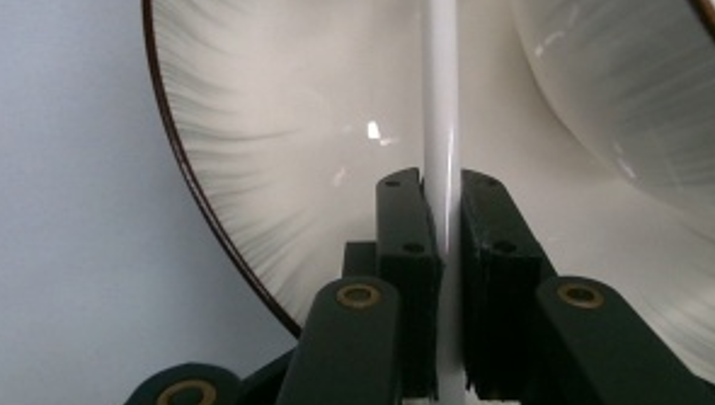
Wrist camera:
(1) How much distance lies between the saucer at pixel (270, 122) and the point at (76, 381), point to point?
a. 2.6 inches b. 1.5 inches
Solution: a. 2.6 inches
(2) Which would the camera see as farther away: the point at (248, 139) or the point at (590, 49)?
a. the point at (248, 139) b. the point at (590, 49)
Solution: a. the point at (248, 139)
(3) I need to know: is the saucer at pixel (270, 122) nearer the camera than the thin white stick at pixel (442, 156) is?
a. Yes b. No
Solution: b. No
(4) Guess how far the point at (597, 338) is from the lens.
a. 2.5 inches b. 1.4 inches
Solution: a. 2.5 inches
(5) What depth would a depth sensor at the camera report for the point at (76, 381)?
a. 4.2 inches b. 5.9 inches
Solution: a. 4.2 inches
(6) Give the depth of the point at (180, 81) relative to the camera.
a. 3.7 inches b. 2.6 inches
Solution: a. 3.7 inches
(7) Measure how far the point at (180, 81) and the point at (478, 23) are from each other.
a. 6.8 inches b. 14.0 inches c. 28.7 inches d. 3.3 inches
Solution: d. 3.3 inches
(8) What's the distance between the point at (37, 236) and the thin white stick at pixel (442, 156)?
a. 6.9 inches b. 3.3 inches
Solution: b. 3.3 inches
